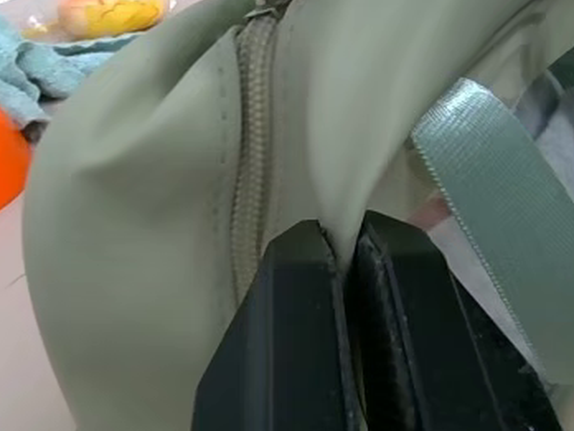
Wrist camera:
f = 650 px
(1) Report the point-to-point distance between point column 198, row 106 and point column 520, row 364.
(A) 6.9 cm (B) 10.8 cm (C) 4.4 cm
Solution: A
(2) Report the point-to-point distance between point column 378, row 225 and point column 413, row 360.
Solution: 2.8 cm
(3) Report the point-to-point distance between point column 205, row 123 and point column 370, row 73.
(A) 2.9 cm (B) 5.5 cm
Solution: A
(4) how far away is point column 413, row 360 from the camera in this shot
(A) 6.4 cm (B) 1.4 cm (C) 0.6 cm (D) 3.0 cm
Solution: A
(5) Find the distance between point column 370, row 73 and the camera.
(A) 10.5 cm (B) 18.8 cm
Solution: A
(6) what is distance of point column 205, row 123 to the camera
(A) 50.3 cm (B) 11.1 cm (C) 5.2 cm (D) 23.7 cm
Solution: B
